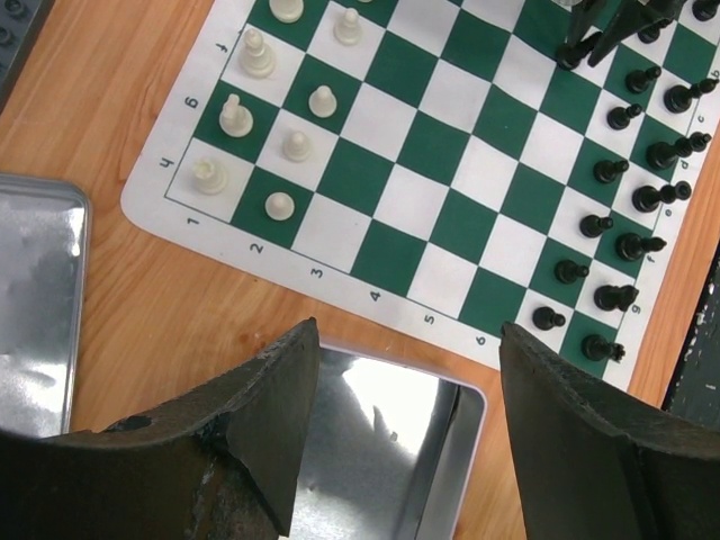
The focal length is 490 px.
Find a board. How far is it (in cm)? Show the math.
Location: (442, 188)
Opposite edges: (198, 37), (685, 206)
Size in the image = √((685 − 198)² + (206 − 37)²) = 515 px
Real size ≈ 33.6 cm
Depth = focal length × real size ÷ size in the image = 490 × 33.6 ÷ 515 = 32.0 cm
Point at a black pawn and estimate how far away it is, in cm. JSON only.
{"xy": [546, 320], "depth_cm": 31.4}
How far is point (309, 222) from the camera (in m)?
0.286
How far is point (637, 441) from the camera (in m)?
0.065
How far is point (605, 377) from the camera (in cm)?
32.9
